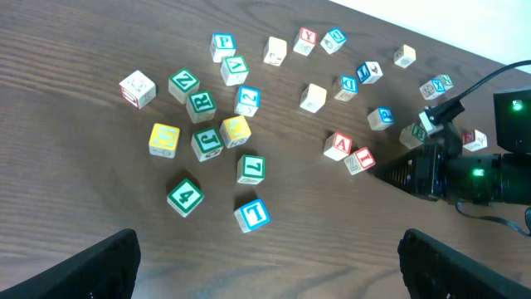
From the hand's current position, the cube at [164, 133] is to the left.
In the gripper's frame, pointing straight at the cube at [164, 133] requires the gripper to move down.
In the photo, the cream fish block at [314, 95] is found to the right of the gripper.
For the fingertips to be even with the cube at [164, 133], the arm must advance 0.23 m.
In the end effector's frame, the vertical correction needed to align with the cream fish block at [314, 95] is 0.04 m down.
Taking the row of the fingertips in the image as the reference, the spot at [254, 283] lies below it.
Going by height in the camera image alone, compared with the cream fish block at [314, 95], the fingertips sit lower.
